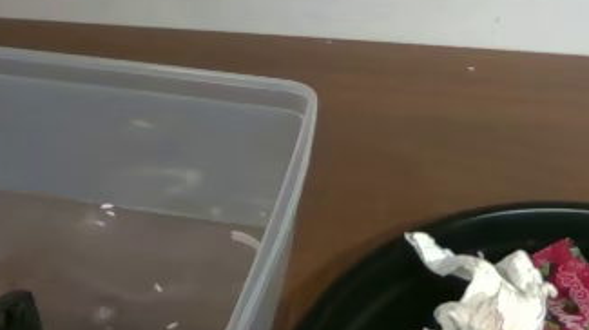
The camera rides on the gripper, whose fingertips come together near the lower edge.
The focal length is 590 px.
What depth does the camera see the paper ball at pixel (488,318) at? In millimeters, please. 283 mm
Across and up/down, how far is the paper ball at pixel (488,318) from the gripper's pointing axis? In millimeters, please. right by 76 mm, down by 141 mm
